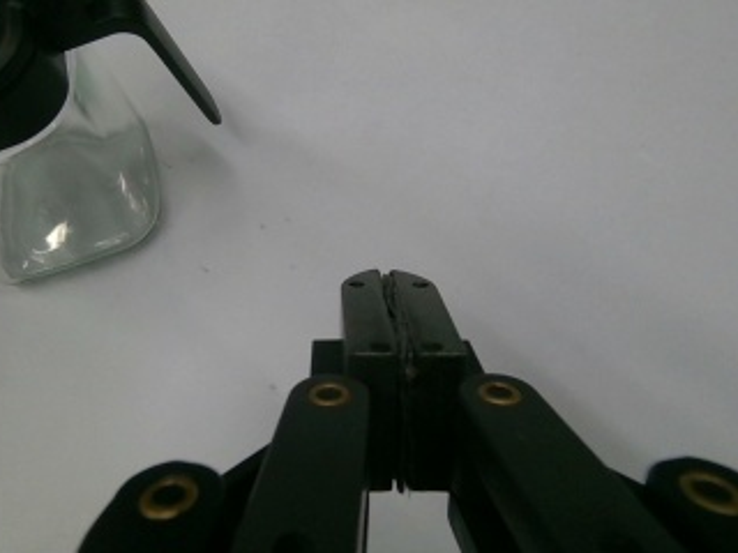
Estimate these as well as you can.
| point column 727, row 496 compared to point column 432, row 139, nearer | point column 727, row 496 |
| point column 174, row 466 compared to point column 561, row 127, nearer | point column 174, row 466 |
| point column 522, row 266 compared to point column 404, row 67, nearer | point column 522, row 266 |
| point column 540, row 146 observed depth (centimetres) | 20.2 |
